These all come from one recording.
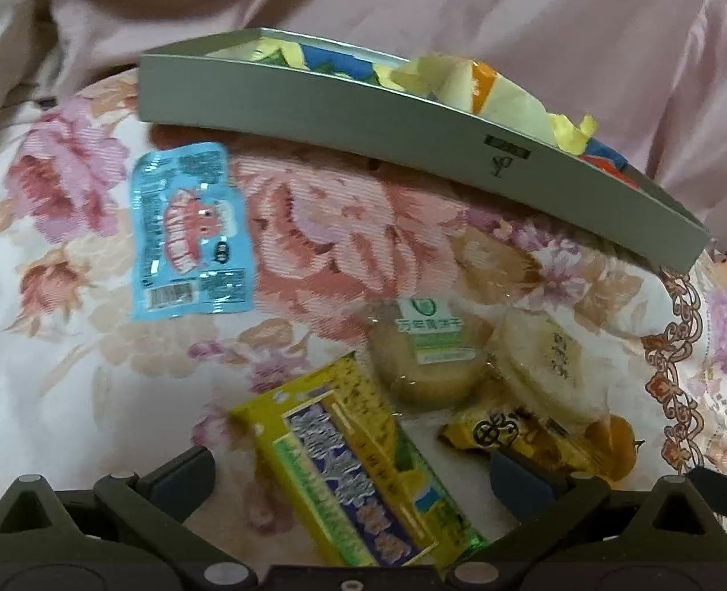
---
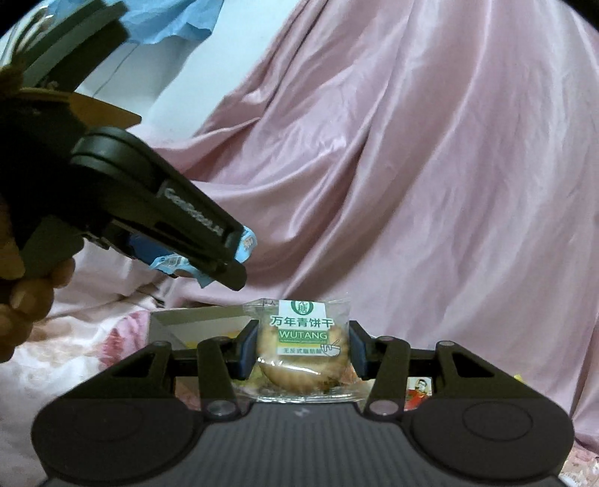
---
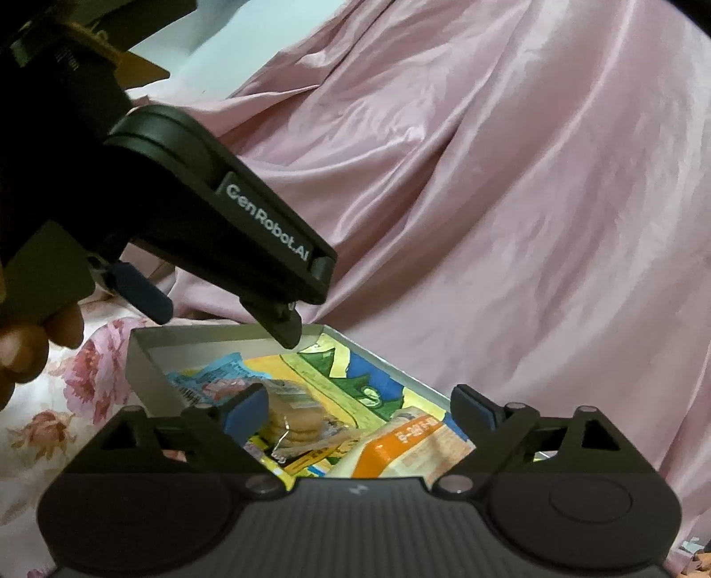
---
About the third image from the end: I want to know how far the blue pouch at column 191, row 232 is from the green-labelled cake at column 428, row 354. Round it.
13 centimeters
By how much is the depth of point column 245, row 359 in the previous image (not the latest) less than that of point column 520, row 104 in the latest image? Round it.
23 centimeters
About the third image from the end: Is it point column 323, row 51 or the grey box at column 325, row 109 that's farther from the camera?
point column 323, row 51
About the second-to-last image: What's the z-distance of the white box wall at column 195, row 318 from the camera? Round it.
27 centimeters
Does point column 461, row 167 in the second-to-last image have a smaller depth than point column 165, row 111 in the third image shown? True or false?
false
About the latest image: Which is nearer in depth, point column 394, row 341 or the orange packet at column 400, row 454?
the orange packet at column 400, row 454
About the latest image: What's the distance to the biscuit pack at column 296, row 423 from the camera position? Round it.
17 centimeters
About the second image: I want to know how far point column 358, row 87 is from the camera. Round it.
47 centimeters
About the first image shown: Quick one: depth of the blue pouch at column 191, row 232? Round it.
20 centimeters
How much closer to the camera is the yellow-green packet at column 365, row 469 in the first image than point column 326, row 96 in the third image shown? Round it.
25 centimeters
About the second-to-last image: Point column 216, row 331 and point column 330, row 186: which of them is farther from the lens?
point column 330, row 186
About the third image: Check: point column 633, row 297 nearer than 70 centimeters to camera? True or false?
true
